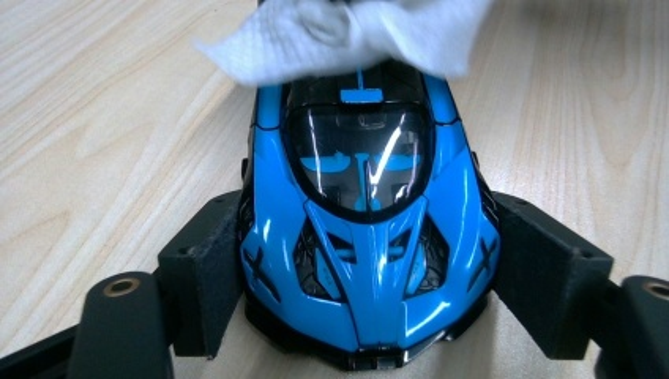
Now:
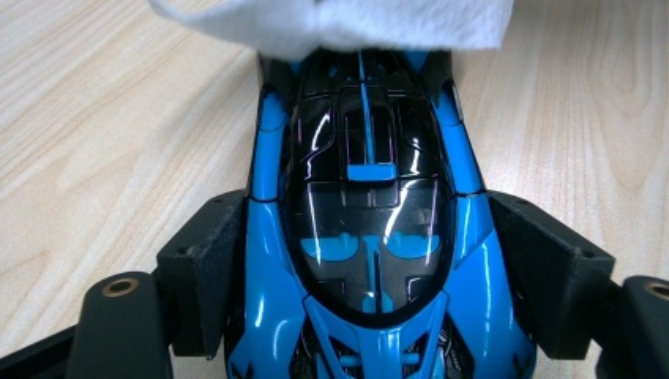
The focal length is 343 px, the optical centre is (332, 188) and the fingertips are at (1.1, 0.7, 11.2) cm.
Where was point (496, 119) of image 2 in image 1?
[493, 99]
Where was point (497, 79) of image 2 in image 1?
[496, 62]
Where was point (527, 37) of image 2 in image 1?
[524, 26]
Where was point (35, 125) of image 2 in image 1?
[54, 96]
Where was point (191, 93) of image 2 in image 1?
[204, 70]
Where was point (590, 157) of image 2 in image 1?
[581, 136]
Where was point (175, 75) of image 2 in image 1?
[188, 52]
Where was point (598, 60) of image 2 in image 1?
[590, 49]
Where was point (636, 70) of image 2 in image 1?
[625, 58]
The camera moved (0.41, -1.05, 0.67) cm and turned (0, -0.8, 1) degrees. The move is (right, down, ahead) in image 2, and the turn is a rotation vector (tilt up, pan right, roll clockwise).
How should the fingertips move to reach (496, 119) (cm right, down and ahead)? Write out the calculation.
In image 1: (493, 99)
Lens distortion: small
With the camera's turn undone = (493, 99) rotated by (0, 0.8, -1) degrees = (497, 96)
Parallax in y = 96 - 119 = -23 px
Pixels from centre = 96 - 188 = -92 px
Depth = (focal length · move down - pixels from centre · move ahead) / parallax = (343 · (-1.05) - (-92) · 0.67) / (-23) = (-360.15 - (-61.64)) / (-23) = -298.51 / (-23) = 13.0 cm
Right of the camera = (x - centre x) · depth / focal length = (496 - 332) · 13.0 / 343 = 6.2 cm
Down from the camera = (y - centre y) · depth / focal length = (119 - 188) · 13.0 / 343 = -2.6 cm
Offset = (right, down, depth) - fingertips = (6.2, -2.6, 13.0) - (1.1, 0.7, 11.2) = (5.1, -3.3, 1.8) cm
Is that point where the fingertips would close? no
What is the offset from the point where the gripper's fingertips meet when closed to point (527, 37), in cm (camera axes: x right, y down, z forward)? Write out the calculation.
In image 1: (524, 26)
Lens distortion: small
With the camera's turn undone = (524, 26) rotated by (0, 0.8, -1) degrees = (527, 21)
Parallax in y = 21 - 37 = -16 px
Pixels from centre = 21 - 188 = -167 px
Depth = (focal length · move down - pixels from centre · move ahead) / parallax = (343 · (-1.05) - (-167) · 0.67) / (-16) = (-360.15 - (-111.89)) / (-16) = -248.26 / (-16) = 15.5 cm
Right of the camera = (x - centre x) · depth / focal length = (527 - 332) · 15.5 / 343 = 8.8 cm
Down from the camera = (y - centre y) · depth / focal length = (37 - 188) · 15.5 / 343 = -6.8 cm
Offset = (right, down, depth) - fingertips = (8.8, -6.8, 15.5) - (1.1, 0.7, 11.2) = (7.7, -7.5, 4.3) cm
Is that point where the fingertips would close? no
